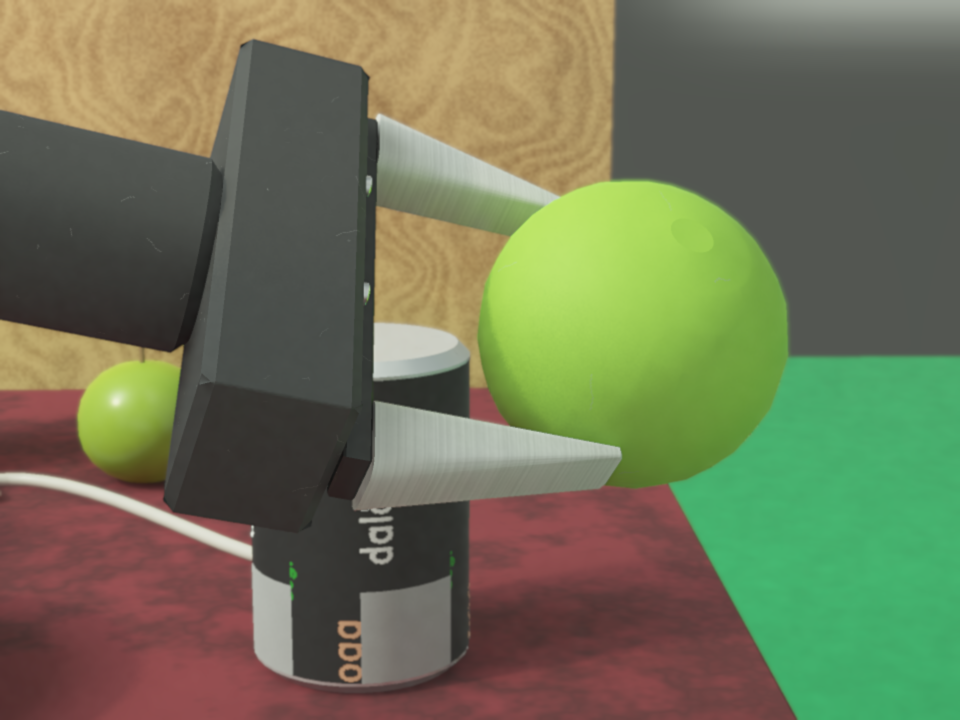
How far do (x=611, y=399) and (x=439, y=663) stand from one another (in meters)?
0.197

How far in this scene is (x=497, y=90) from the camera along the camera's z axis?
1012 millimetres

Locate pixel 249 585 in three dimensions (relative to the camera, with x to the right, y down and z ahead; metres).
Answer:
(-0.090, 0.088, 0.582)

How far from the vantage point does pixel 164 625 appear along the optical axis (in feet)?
1.780

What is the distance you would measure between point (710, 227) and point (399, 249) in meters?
0.705

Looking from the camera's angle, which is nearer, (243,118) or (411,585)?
(243,118)

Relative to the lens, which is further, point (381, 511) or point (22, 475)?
point (22, 475)

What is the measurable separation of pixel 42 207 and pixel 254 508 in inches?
2.95

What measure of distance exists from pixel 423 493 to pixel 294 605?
0.184 meters

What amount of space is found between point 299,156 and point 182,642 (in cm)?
25.1

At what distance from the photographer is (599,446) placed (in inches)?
12.87

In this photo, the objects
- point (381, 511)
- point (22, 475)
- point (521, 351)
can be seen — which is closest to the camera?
point (521, 351)

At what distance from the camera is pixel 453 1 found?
998 mm

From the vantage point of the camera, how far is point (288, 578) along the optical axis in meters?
0.482

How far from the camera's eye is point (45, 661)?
0.511 metres

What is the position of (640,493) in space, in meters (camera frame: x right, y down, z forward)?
(0.075, 0.063, 0.702)

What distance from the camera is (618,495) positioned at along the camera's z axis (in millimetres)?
699

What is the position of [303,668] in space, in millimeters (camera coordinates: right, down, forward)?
(-57, 100, 485)

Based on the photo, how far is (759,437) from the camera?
4.138 m

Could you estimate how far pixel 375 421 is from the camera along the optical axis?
1.009 ft

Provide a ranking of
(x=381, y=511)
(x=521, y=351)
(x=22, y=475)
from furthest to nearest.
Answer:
(x=22, y=475), (x=381, y=511), (x=521, y=351)

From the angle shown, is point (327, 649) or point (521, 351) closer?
point (521, 351)

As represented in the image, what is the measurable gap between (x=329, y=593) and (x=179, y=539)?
0.581ft
